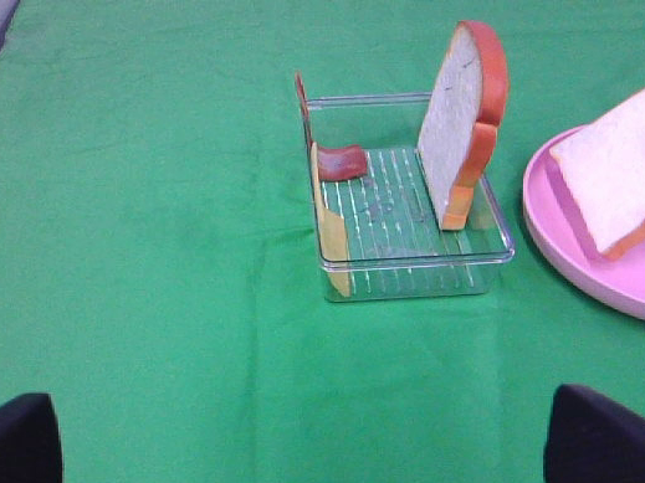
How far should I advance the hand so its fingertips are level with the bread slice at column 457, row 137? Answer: 0.347 meters
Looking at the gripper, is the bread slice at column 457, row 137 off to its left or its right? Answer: Right
